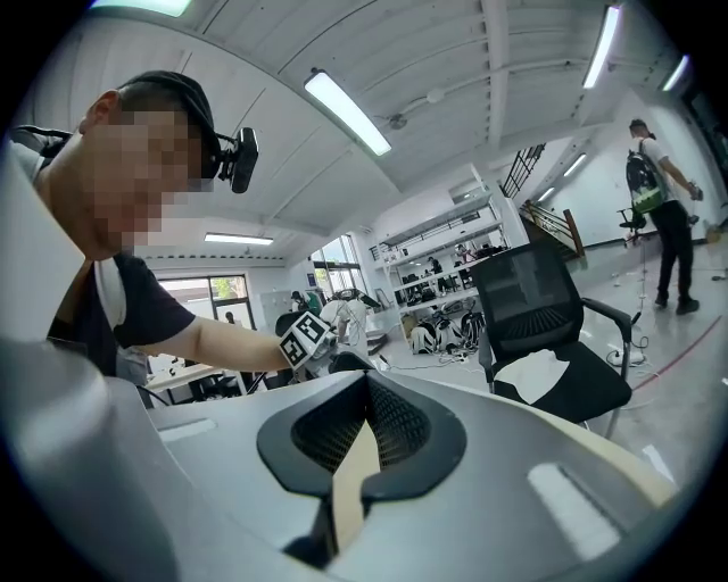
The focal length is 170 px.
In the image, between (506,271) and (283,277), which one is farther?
(283,277)

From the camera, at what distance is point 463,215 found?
2565mm

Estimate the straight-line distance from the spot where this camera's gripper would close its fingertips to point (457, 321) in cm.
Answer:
245.0

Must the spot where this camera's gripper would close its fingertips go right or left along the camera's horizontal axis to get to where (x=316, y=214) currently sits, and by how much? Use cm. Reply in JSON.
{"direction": "left", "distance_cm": 97.1}

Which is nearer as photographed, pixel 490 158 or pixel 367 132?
pixel 367 132

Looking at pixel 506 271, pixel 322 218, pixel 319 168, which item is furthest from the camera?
pixel 322 218

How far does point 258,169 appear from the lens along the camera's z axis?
1.69 metres

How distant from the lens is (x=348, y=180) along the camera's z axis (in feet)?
8.20

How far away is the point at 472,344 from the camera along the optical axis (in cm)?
185.8

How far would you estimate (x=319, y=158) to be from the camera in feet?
6.17

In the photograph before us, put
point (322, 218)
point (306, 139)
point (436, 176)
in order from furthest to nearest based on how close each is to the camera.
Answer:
point (322, 218)
point (436, 176)
point (306, 139)

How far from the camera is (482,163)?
2.19 metres

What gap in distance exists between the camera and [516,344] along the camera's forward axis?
653mm

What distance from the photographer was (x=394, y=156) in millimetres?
2205

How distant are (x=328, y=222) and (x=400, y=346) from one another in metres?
2.99

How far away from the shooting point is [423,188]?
283.9 cm

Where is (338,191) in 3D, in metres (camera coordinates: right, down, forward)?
(-0.474, -1.659, 2.703)

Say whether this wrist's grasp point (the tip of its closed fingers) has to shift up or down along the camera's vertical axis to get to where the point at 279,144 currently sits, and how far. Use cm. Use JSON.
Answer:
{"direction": "up", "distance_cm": 166.4}

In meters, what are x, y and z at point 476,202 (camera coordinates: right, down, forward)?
(1.651, -1.278, 2.163)

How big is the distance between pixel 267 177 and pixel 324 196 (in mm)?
1038

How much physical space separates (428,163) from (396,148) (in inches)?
31.47

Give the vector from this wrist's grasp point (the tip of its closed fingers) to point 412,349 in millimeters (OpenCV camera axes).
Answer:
(690, 858, 2296)

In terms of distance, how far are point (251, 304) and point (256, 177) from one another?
3.22 meters

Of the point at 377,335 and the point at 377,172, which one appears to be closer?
the point at 377,172

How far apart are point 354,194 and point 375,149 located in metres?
1.38

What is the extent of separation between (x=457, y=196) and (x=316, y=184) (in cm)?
756.1

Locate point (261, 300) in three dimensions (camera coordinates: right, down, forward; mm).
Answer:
(-2455, 299, 3644)
